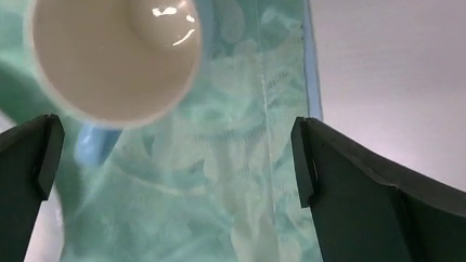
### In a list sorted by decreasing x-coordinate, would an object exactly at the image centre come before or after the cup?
Before.

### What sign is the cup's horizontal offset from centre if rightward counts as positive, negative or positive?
Negative.

